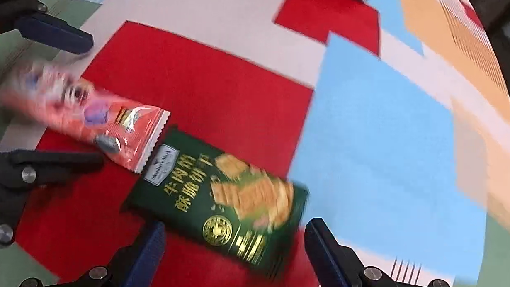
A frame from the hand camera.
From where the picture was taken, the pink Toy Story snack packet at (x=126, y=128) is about 0.13 m away.
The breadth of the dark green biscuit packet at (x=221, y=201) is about 0.05 m.
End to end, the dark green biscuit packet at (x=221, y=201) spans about 0.09 m.
